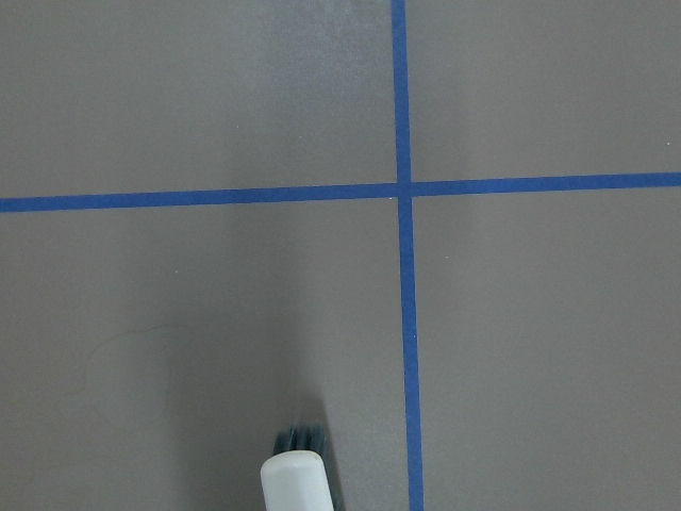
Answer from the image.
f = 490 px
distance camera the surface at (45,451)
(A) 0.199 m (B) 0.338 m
B
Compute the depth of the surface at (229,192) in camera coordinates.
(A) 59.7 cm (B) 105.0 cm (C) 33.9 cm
C
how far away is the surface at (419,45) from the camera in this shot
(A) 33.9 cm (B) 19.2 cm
A
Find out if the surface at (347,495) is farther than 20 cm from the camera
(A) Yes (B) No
A
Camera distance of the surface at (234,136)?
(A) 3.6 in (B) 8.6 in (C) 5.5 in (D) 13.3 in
D
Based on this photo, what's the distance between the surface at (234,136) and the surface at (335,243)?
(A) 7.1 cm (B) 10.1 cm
B
